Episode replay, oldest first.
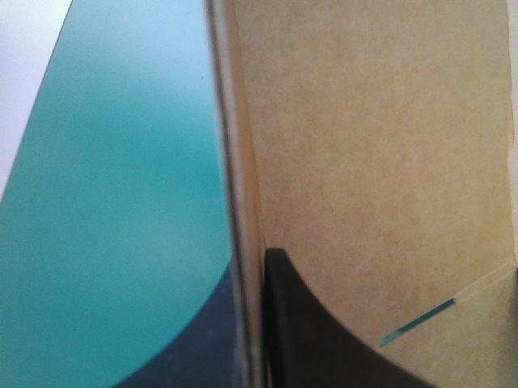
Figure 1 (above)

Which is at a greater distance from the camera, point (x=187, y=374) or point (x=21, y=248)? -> point (x=21, y=248)
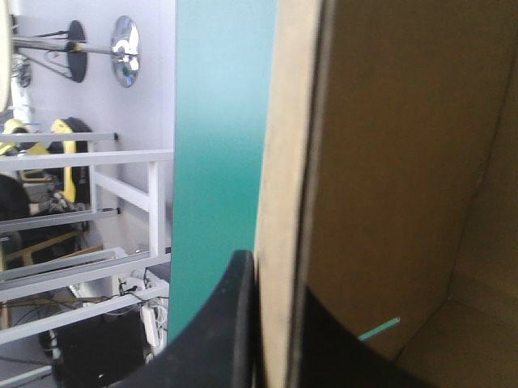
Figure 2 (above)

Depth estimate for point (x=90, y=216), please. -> 250.2 centimeters
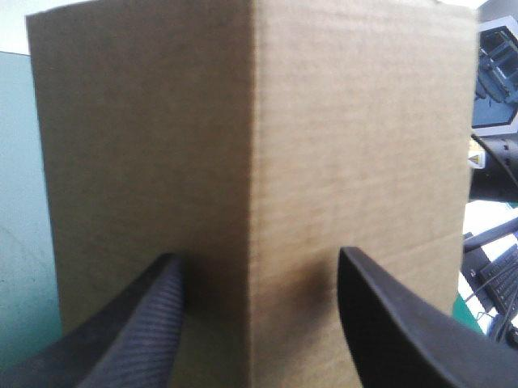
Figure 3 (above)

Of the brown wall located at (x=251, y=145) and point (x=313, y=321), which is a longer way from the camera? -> point (x=313, y=321)
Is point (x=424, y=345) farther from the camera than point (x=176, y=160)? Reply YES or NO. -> NO
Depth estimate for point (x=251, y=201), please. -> 10.4 centimeters
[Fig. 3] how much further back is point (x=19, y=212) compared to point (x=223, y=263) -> 31.0 centimeters
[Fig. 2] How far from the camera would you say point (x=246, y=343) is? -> 7.3 centimeters
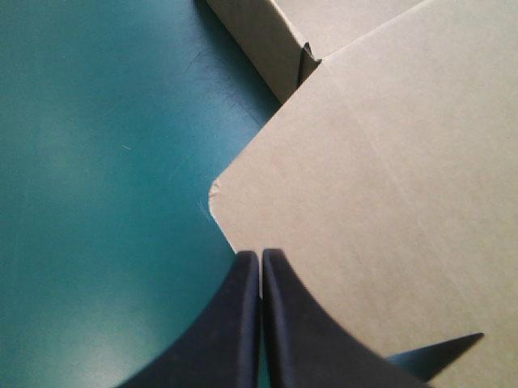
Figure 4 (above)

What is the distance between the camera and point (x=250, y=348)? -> 7.3 centimeters
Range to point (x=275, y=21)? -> 24.6 centimeters
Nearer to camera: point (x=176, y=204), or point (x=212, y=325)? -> point (x=212, y=325)
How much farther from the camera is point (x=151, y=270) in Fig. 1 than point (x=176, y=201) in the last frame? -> 7.9 centimeters
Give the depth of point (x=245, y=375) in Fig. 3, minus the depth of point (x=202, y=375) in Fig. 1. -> 5.3 centimeters
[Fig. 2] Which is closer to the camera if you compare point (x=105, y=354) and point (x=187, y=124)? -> point (x=187, y=124)
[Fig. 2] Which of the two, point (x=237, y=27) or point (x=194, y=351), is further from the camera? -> point (x=237, y=27)
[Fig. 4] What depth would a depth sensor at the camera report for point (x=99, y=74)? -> 34.8 centimeters
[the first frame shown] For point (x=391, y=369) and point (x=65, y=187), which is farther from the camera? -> point (x=65, y=187)
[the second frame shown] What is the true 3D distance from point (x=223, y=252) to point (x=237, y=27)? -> 25.6 centimeters
